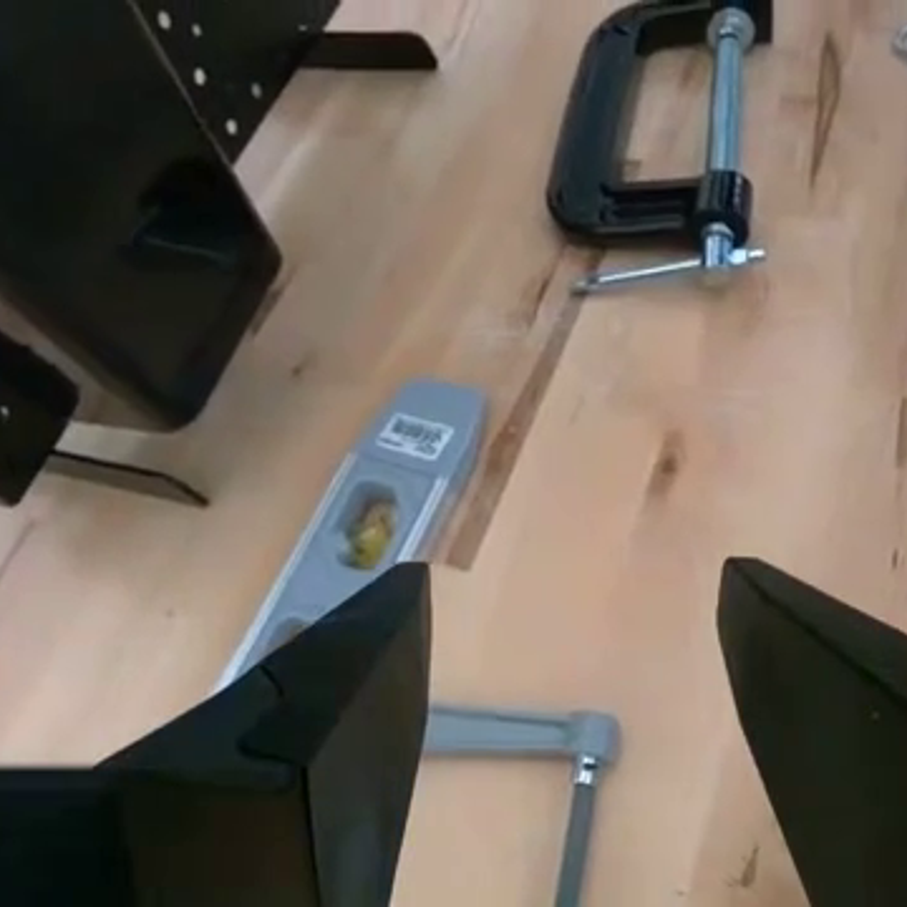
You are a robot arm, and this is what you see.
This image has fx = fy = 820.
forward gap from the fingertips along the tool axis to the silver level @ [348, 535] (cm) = 14.8
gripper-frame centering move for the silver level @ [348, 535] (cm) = 6.1 left; 5.9 down
